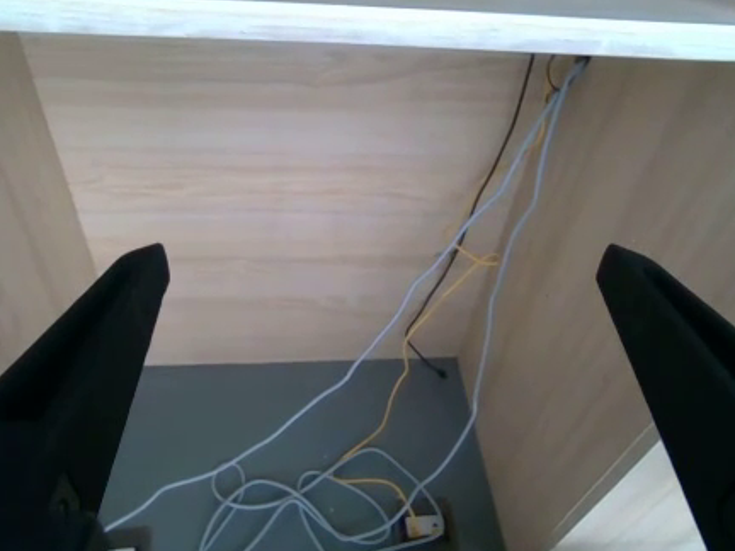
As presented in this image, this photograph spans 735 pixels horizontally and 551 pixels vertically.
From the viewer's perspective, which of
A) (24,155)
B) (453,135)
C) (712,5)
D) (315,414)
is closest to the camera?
(712,5)

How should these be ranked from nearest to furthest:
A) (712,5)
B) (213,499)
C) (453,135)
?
(712,5), (453,135), (213,499)

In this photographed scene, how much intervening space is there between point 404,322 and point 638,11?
90.6 cm

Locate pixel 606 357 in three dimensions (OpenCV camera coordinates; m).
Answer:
(0.303, 0.106, 0.729)

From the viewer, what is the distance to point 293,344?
118.5 cm

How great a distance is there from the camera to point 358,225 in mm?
981

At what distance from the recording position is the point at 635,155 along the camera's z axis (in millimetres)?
676

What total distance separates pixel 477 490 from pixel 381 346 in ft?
1.109

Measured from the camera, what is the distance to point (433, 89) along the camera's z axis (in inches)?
32.33

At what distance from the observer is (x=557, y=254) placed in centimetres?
84.2

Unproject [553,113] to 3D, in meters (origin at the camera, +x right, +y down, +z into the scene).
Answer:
(0.269, -0.232, 0.831)

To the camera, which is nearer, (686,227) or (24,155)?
(686,227)

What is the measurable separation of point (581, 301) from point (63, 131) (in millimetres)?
757

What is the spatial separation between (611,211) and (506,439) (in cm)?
48.5

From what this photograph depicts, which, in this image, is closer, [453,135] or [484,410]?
[453,135]

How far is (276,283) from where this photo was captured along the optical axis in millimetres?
1056

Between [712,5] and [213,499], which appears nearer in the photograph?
[712,5]

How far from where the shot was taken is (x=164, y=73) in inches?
29.74

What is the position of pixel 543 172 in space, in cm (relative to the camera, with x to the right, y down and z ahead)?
(26.9, -15.5, 87.9)

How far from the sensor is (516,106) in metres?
0.856

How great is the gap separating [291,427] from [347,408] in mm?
120

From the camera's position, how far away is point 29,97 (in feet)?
2.387

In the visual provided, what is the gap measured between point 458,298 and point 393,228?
0.750ft
